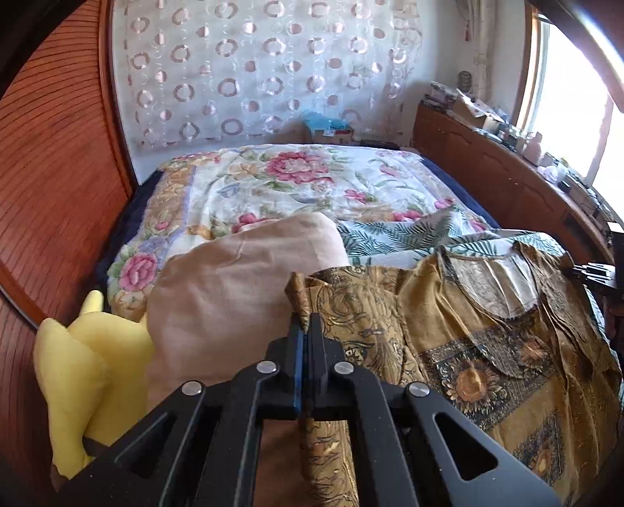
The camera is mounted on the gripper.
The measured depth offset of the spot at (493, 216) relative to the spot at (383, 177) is 25.7 centimeters.
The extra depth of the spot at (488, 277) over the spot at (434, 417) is 16.8 centimeters.
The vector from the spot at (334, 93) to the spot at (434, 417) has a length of 186.6 centimeters.
